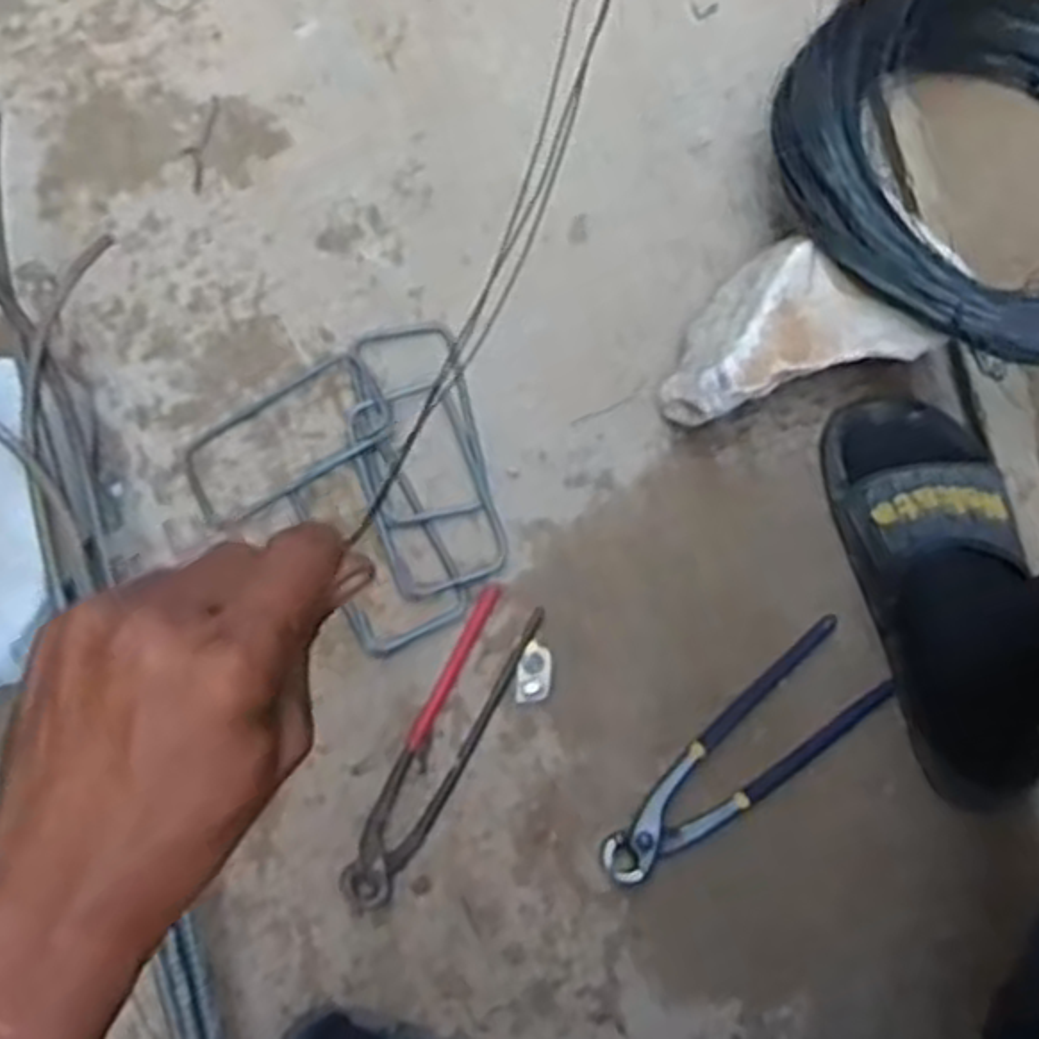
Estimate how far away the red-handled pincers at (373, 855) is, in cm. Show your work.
Edges: (500, 590), (344, 897)
True size ~ 22.2 cm
Size in pixels = sqrt((500 - 344)**2 + (897 - 590)**2) = 344 px
Focal length ~ 1170 px
Distance = focal length * true size / size in pixels = 1170 * 22.2 / 344 = 75.5 cm
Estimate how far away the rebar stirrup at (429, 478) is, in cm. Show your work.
Edges: (386, 330), (452, 591)
True size ~ 18.6 cm
Size in pixels = sqrt((452 - 386)**2 + (591 - 330)**2) = 269 px
Distance = focal length * true size / size in pixels = 1170 * 18.6 / 269 = 80.9 cm
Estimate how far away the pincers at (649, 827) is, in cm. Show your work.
Edges: (831, 615), (616, 883)
True size ~ 21.9 cm
Size in pixels = sqrt((831 - 616)**2 + (883 - 615)**2) = 344 px
Distance = focal length * true size / size in pixels = 1170 * 21.9 / 344 = 74.5 cm
